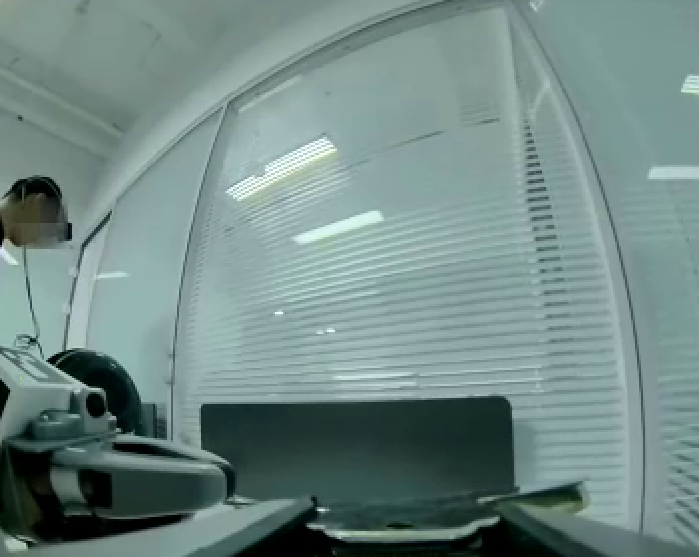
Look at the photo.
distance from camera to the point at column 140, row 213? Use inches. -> 70.2 in, roughly.
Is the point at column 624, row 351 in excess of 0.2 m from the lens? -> Yep
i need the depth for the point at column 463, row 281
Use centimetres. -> Estimated at 60.5 cm.
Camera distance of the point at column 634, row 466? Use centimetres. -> The point at column 634, row 466 sits about 30.6 cm away.
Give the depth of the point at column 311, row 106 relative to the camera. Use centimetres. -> About 114.4 cm.
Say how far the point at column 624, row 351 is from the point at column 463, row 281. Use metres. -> Approximately 0.347 m.
